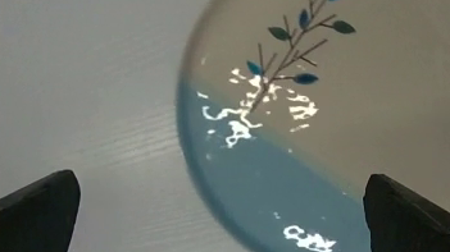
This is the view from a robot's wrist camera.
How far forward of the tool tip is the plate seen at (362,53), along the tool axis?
I'd say 136 millimeters.

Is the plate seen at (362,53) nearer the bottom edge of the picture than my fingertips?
No.

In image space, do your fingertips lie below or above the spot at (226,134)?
In the picture, the fingertips are below the spot at (226,134).

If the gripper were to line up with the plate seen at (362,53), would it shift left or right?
For the plate seen at (362,53), it's right.

